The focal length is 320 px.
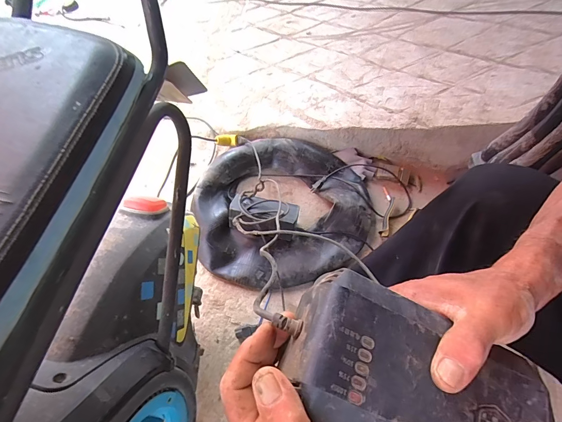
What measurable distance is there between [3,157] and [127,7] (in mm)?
1571

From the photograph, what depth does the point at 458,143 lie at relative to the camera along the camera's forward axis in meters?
0.934

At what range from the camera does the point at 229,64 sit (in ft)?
4.040

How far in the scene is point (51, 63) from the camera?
0.245 m

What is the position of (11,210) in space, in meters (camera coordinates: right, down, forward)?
(-0.166, 0.000, 0.195)

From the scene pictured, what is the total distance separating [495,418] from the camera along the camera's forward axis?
0.668 feet

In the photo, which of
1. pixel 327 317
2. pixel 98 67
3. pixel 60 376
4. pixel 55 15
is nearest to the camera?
pixel 327 317

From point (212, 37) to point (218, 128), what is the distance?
0.563 m

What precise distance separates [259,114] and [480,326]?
0.960 m

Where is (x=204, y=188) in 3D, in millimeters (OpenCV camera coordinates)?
(-214, -64, 890)

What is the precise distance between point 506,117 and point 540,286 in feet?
2.619

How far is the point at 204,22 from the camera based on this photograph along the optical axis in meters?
1.423

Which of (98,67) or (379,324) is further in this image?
(98,67)

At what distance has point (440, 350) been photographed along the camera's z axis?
8.05 inches

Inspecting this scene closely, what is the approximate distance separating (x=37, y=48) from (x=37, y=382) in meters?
0.287

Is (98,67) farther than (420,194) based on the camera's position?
No

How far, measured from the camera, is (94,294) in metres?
0.350

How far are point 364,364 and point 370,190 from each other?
82.0 cm

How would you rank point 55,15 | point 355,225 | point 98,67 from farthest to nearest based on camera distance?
point 55,15 > point 355,225 > point 98,67

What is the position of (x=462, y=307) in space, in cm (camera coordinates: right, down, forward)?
(12.7, 6.7, 22.2)

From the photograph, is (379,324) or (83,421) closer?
(379,324)

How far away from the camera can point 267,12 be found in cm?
140.5

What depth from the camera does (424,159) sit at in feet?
3.281
